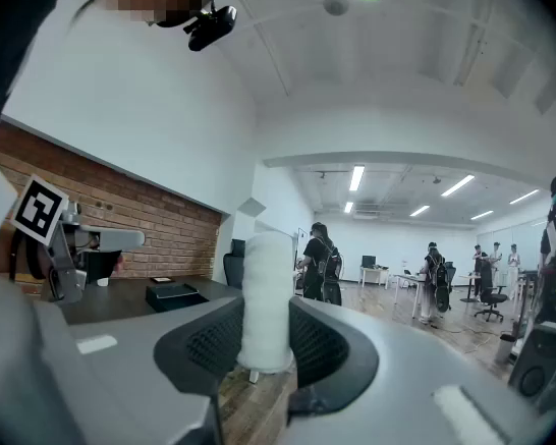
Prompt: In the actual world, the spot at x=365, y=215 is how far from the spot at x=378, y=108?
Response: 465.0 cm

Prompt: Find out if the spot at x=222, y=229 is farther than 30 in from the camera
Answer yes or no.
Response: Yes

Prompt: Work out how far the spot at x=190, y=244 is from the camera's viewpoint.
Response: 125.9 cm

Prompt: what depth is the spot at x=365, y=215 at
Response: 538.7 cm

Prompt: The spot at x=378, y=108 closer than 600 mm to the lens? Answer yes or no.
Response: No

